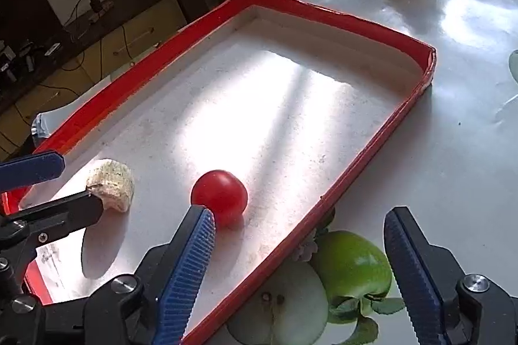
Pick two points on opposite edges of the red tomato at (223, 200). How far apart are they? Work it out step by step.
Actual size ≈ 3.4 cm
Opposite edges: (200, 177), (242, 219)
Size in pixels = √((242 − 200)² + (219 − 177)²) = 59 px
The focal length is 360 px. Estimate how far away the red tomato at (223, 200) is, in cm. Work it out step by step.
Depth = focal length × actual size / size in pixels = 360 × 3.4 / 59 = 20.7 cm
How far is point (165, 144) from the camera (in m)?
0.26
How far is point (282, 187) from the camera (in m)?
0.22
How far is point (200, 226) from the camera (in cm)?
10.7
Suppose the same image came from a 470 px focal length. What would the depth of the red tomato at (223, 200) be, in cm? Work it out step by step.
Depth = focal length × actual size / size in pixels = 470 × 3.4 / 59 = 27.1 cm
